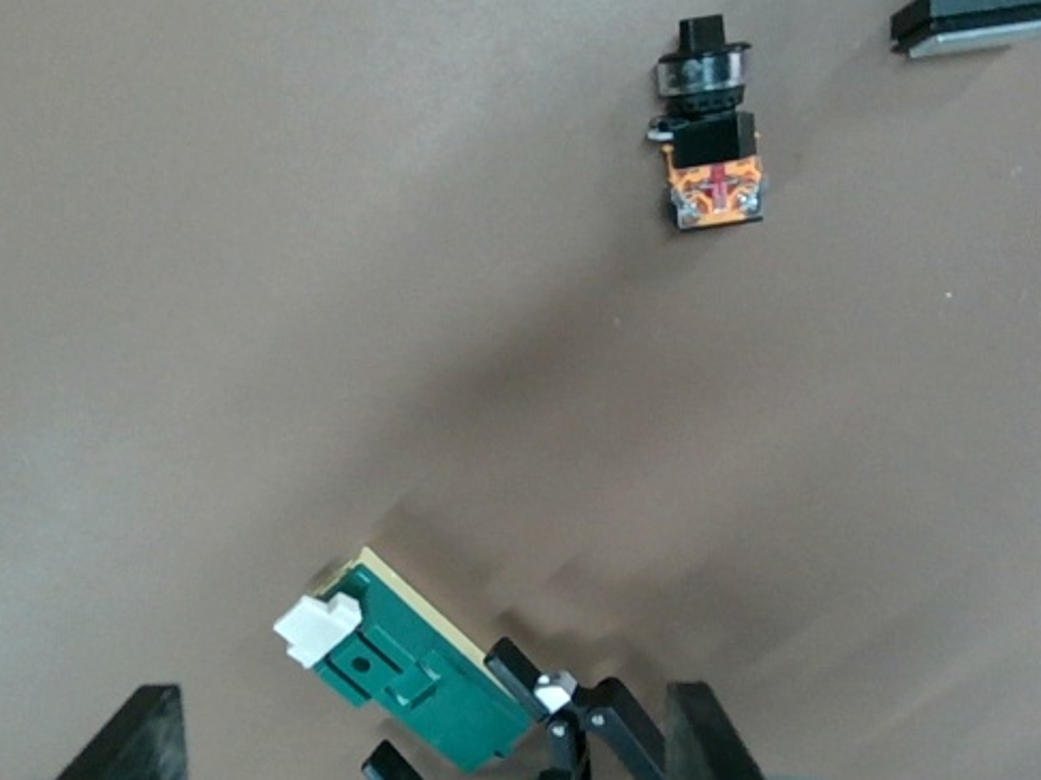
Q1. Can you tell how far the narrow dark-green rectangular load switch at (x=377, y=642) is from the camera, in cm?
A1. Close to 37 cm.

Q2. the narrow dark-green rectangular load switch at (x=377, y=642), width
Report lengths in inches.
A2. Best guess: 2 in.

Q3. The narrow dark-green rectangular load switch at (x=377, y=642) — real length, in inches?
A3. Probably 5 in.

